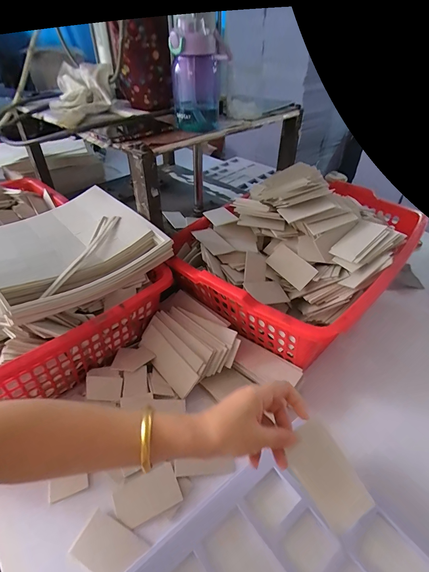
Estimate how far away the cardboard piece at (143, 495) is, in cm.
43.6
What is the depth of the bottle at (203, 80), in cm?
59.4
